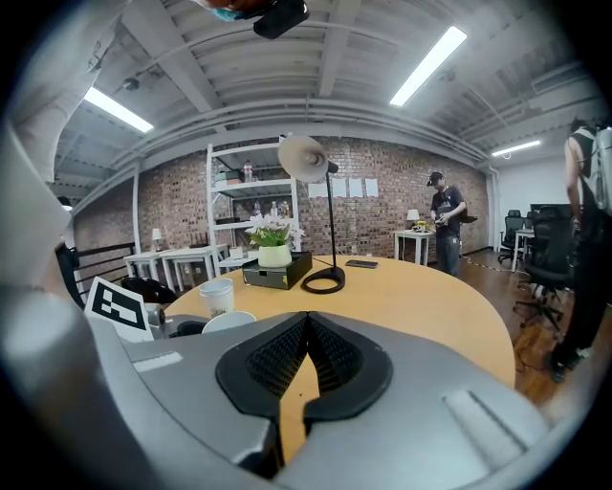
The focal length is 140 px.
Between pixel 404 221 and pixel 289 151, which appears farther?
pixel 404 221

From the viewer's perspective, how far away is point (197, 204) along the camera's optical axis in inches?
75.19

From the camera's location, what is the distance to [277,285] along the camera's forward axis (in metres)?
0.469

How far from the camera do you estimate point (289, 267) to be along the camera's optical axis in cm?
46.7

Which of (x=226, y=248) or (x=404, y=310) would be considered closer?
(x=404, y=310)

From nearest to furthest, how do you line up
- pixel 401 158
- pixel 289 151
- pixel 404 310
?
pixel 404 310
pixel 289 151
pixel 401 158

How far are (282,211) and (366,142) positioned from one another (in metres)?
1.864

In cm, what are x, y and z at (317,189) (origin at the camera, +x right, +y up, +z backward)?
(14.6, 76.2, -204.8)

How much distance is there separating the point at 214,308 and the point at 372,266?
1.983ft

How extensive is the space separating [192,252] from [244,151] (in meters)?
1.350

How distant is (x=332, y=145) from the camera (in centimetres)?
199.2

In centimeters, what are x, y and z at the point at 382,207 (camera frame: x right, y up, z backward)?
(121.5, 56.1, -215.5)

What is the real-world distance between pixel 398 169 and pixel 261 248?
2680 millimetres

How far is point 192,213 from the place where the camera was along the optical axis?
191.7cm

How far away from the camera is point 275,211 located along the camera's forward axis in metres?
1.538

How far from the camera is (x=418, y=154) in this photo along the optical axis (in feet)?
6.934

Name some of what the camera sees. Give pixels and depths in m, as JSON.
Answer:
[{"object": "black tray", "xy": [276, 271], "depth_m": 0.465}, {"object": "phone", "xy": [361, 262], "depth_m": 0.685}]

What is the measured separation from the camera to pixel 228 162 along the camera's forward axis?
1576 mm
